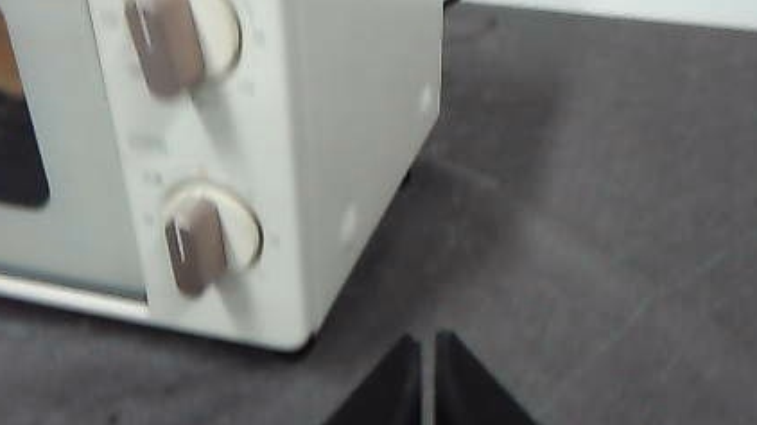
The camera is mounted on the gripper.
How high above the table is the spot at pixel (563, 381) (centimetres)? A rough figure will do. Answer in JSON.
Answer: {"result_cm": 0}
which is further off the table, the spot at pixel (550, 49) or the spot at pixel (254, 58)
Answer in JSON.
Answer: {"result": "spot at pixel (254, 58)"}
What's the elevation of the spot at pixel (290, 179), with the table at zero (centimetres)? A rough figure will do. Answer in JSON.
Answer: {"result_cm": 11}
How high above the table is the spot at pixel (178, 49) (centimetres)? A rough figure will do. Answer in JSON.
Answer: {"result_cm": 15}
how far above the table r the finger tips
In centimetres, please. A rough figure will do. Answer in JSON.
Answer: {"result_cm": 16}
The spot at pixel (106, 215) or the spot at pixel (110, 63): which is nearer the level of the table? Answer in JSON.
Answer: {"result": "spot at pixel (106, 215)"}
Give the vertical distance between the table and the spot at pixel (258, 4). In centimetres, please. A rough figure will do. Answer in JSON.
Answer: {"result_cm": 16}
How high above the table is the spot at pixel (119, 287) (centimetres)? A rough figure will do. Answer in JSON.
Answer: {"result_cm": 4}
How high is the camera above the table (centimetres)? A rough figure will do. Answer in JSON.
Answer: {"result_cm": 24}
